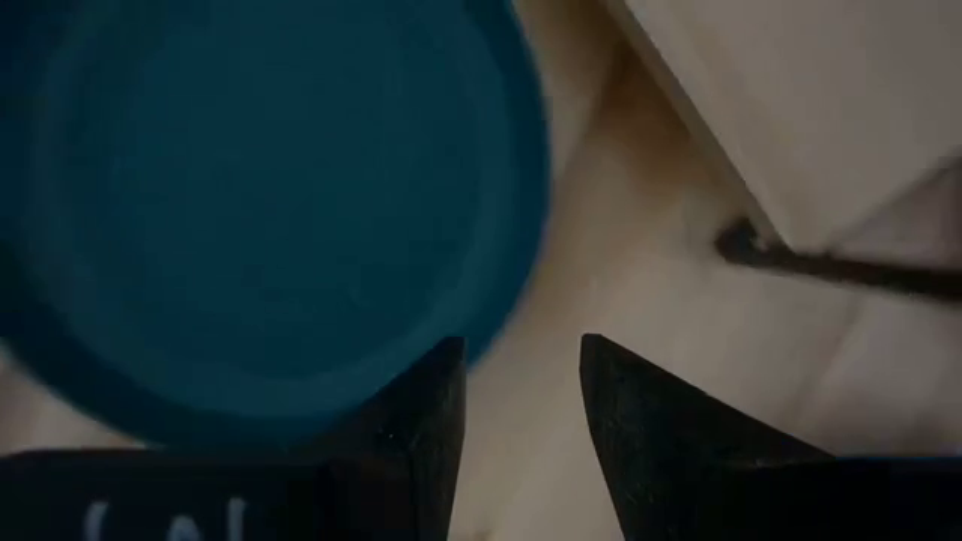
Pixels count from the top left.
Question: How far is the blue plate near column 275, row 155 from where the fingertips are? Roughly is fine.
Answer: 13 cm

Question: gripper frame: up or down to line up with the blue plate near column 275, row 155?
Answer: up

